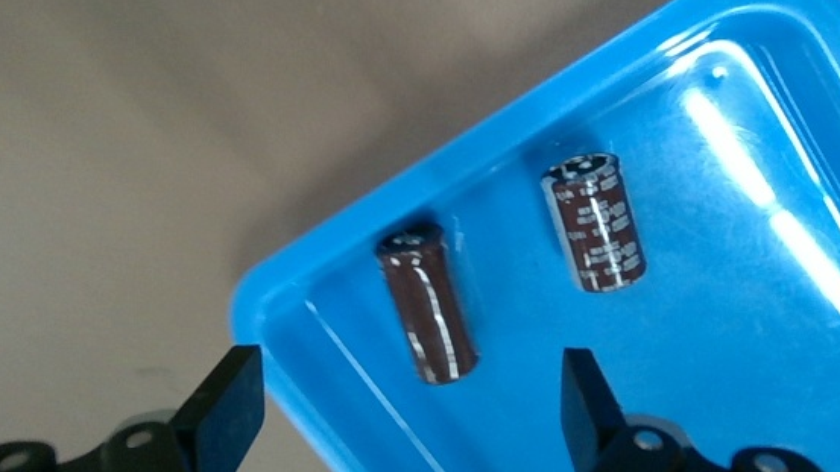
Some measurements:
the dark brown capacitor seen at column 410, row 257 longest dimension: 7 centimetres
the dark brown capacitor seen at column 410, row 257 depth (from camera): 23 centimetres
